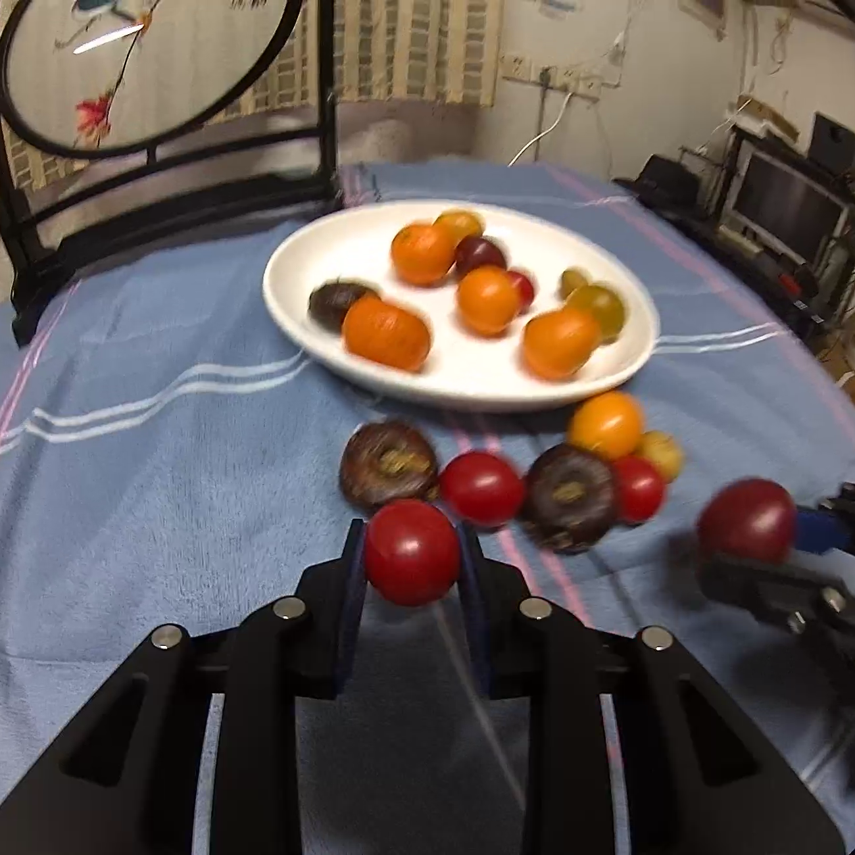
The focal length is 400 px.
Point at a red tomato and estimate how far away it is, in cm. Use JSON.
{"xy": [412, 551], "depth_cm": 10.3}
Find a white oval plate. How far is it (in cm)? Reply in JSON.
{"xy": [476, 389], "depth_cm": 16.2}
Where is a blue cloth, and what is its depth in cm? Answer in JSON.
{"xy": [154, 461], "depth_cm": 17.0}
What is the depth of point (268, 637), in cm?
6.8
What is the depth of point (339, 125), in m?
0.802
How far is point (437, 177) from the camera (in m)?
0.485
